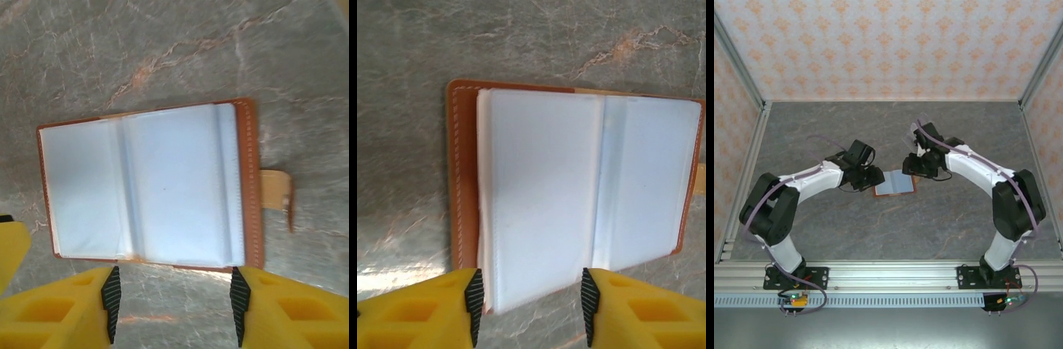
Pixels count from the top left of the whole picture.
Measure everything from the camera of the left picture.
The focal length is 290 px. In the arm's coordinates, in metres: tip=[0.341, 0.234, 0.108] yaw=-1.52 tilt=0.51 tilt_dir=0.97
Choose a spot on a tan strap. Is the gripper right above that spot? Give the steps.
Tan strap: pixel (277, 192)
Where the gripper would land: (231, 214)
Offset right in the picture ≈ 0.025 m
Offset up in the picture ≈ 0.014 m
Picture right, in the arm's axes = (cos(yaw), sin(yaw)) = (cos(-1.52), sin(-1.52)) = (0.051, -0.999)
Picture up, in the arm's axes = (-sin(yaw), cos(yaw)) = (0.999, 0.051)
Move = offset right × picture right + offset up × picture up = 0.025 × (0.051, -0.999) + 0.014 × (0.999, 0.051) = (0.015, -0.024) m
New position = tip + move = (0.341, 0.234) + (0.015, -0.024) = (0.356, 0.210) m
Distance to move = √(0.015² + (-0.024)²) = 0.028 m
Lined up (within 0.02 m)? 0.028 ≥ 0.02, so no
